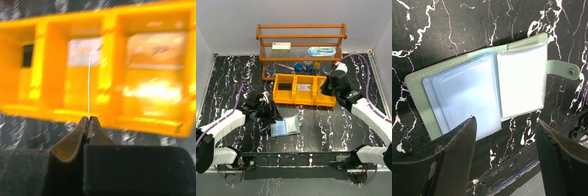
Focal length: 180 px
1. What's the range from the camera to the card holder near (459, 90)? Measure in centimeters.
Around 16.8 centimetres.
